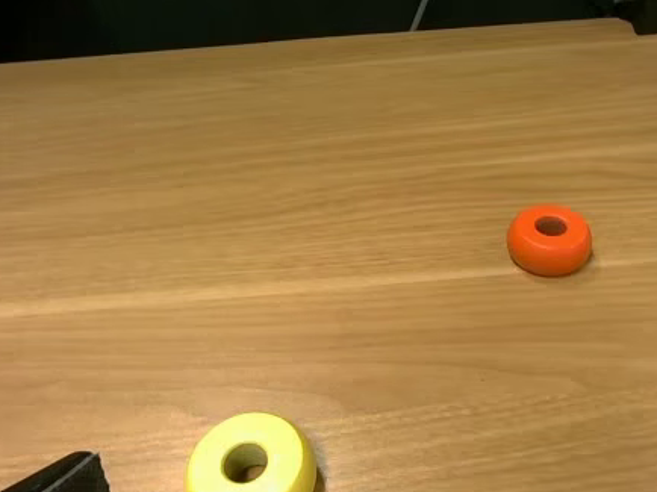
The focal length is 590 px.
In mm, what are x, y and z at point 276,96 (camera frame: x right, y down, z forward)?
(-42, -122, 499)

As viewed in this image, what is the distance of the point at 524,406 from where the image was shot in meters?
0.241

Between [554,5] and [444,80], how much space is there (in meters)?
0.252

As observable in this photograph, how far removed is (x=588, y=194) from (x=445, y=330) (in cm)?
14.3

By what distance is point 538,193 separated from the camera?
0.357 m

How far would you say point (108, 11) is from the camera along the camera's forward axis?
0.647 metres

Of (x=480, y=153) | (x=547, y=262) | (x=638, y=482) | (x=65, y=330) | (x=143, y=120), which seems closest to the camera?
(x=638, y=482)

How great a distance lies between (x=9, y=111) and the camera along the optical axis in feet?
1.731

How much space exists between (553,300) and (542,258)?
0.87 inches

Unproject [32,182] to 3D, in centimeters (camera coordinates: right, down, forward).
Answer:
(-20.4, -4.3, 43.1)

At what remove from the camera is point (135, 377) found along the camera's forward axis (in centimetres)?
28.1

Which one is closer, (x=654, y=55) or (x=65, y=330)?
(x=65, y=330)

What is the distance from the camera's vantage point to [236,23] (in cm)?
65.3

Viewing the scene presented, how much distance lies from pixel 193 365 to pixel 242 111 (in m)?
0.258

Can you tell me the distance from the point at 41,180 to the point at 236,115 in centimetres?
14.7

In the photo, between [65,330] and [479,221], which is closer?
[65,330]

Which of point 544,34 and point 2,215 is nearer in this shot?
point 2,215

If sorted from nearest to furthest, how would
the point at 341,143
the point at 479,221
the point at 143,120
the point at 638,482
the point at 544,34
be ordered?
the point at 638,482 < the point at 479,221 < the point at 341,143 < the point at 143,120 < the point at 544,34

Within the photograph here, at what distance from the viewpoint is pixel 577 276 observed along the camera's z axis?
0.298 metres

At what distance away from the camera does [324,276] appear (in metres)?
0.321

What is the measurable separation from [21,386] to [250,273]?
0.397 ft

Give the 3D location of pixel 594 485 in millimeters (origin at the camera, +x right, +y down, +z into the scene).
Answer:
(100, 90, 210)

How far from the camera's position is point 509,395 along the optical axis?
246mm
